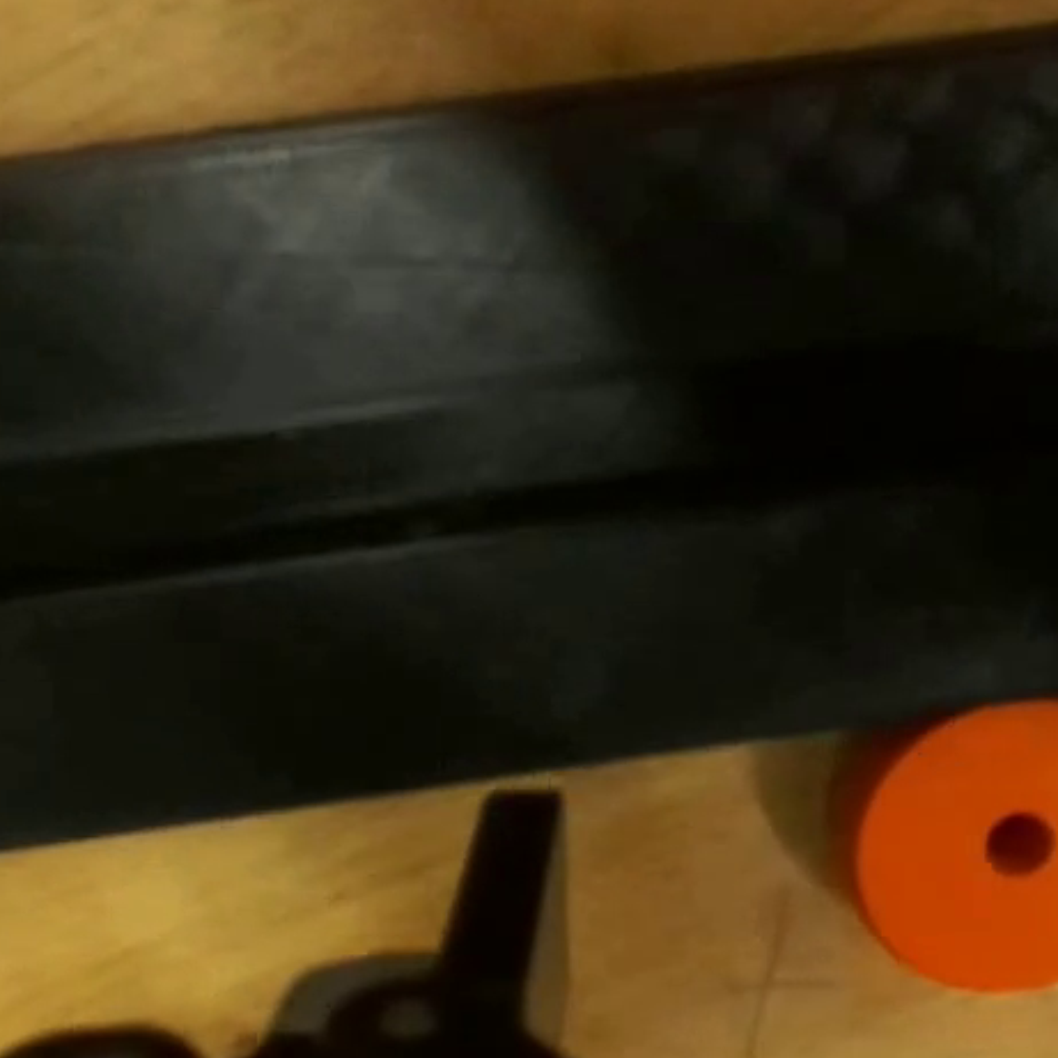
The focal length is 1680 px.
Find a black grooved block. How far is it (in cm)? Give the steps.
Position in the image: (19, 310)
Opposite edges: (420, 111), (457, 397)
Size in the image = √((457 - 420)² + (397 - 111)²) = 288 px
Real size ≈ 2.4 cm
Depth = focal length × real size / size in the image = 1680 × 2.4 / 288 = 14.0 cm
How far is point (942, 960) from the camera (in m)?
0.183
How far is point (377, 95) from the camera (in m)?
0.154
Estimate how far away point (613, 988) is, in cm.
19.1
